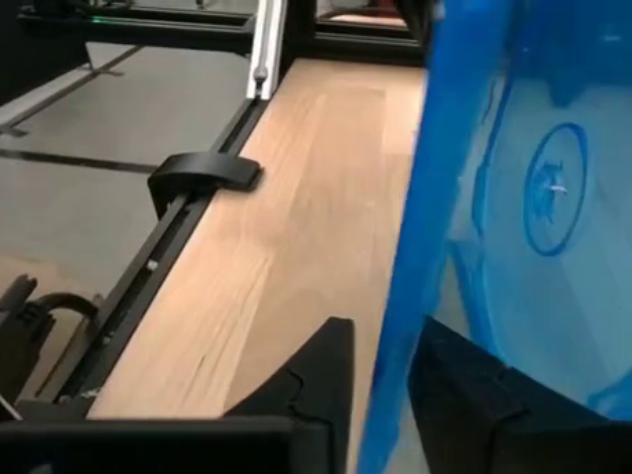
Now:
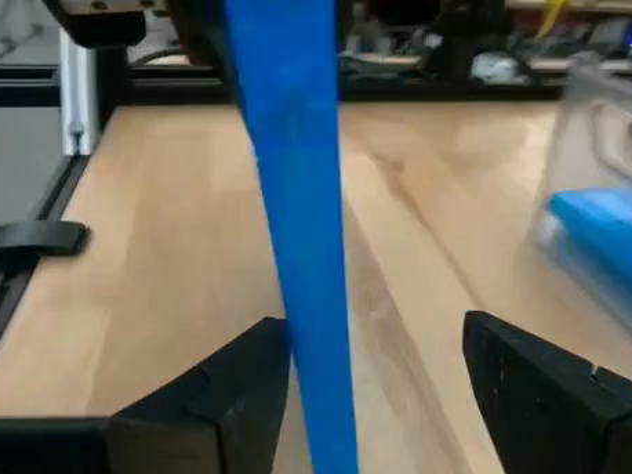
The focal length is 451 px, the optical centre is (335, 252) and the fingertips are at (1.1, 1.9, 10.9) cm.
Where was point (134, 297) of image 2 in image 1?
[298, 242]
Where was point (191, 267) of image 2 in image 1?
[355, 222]
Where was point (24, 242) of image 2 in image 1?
[206, 171]
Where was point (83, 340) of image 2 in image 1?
[248, 273]
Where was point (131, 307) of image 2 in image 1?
[294, 250]
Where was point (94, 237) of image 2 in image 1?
[267, 177]
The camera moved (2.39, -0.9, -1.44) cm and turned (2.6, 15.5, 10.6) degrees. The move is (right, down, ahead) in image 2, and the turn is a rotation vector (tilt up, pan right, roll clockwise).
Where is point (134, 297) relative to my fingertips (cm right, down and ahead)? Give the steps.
Same point in image 1: (298, 242)
Lens distortion: small
Corrected for the turn = (298, 242) rotated by (-2.6, -15.5, -10.6) degrees = (170, 282)
Parallax in x = 170 − 134 = 36 px
Pixels from centre = 170 − 335 = -165 px
Depth = (focal length × move right − pixels from centre × move ahead) / parallax = (451 × 2.39 − (-165) × (-1.44)) / 36 = (1077.89 − 237.6) / 36 = 840.29 / 36 = 23.3 cm
Right of the camera = (x − centre x) × depth / focal length = (134 − 335) × 23.3 / 451 = -10.4 cm
Down from the camera = (y − centre y) × depth / focal length = (297 − 252) × 23.3 / 451 = 2.3 cm
From the fingertips = (right, down, depth) − fingertips = (-10.4, 2.3, 23.3) − (1.1, 1.9, 10.9) = (-11.5, 0.4, 12.4) cm
Would the fingertips close on that exact spot? no
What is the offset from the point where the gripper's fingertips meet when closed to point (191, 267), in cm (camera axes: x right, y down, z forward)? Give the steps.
Same point in image 1: (355, 222)
Lens distortion: small
Corrected for the turn = (355, 222) rotated by (-2.6, -15.5, -10.6) degrees = (228, 250)
Parallax in x = 228 − 191 = 37 px
Pixels from centre = 228 − 335 = -107 px
Depth = (focal length × move right − pixels from centre × move ahead) / parallax = (451 × 2.39 − (-107) × (-1.44)) / 37 = (1077.89 − 154.08) / 37 = 923.81 / 37 = 25.0 cm
Right of the camera = (x − centre x) × depth / focal length = (191 − 335) × 25.0 / 451 = -8.0 cm
Down from the camera = (y − centre y) × depth / focal length = (267 − 252) × 25.0 / 451 = 0.8 cm
From the fingertips = (right, down, depth) − fingertips = (-8.0, 0.8, 25.0) − (1.1, 1.9, 10.9) = (-9.1, -1.1, 14.1) cm
Would the fingertips close on that exact spot? no
